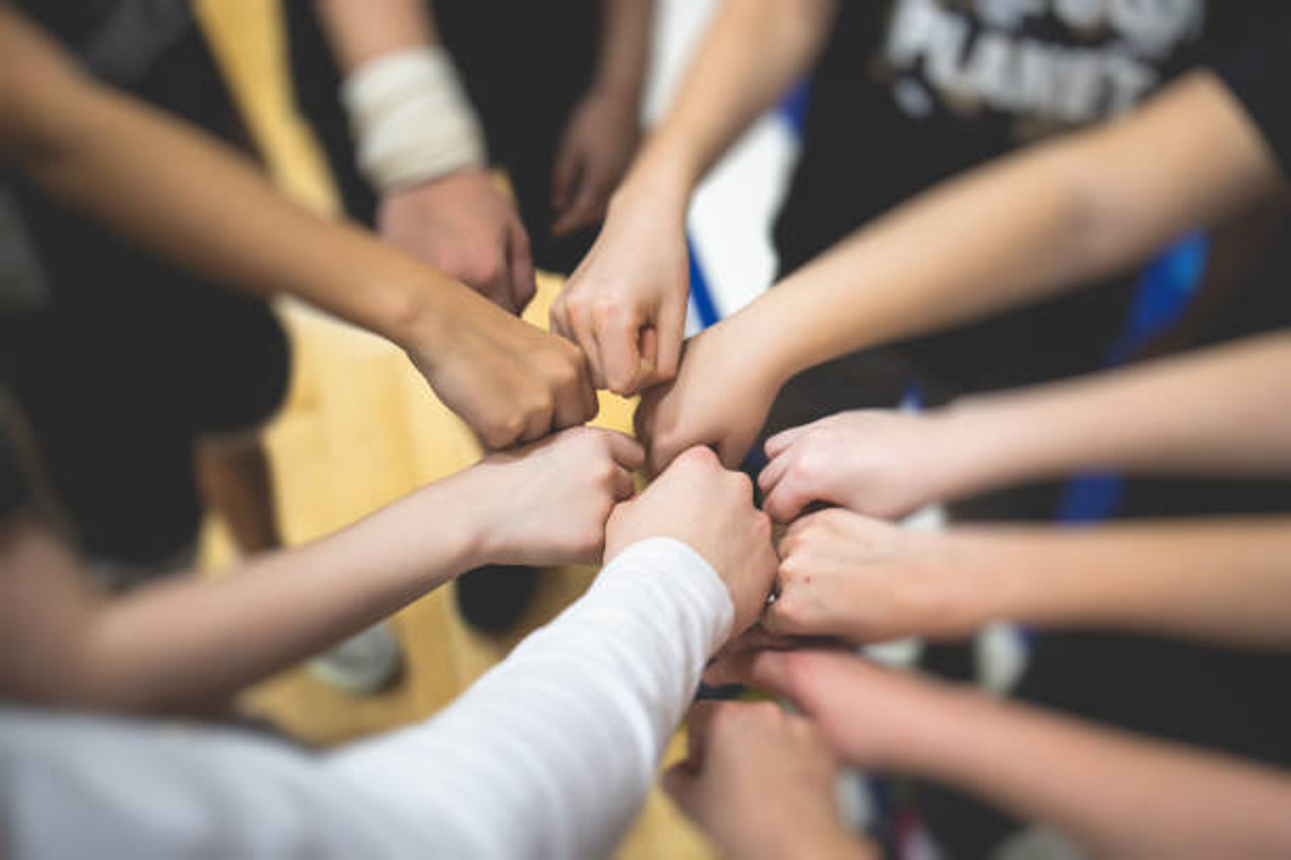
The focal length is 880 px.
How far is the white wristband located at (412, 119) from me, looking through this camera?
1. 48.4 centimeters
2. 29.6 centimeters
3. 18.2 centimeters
1
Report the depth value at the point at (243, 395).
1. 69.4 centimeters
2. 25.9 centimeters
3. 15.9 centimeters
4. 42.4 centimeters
4
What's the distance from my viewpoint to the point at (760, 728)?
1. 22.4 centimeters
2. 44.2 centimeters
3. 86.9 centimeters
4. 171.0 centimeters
2
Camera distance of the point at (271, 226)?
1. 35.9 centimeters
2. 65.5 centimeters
1
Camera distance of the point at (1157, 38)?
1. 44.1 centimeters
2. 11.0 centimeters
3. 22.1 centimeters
1
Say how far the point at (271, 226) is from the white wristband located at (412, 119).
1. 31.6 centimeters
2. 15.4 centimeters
2
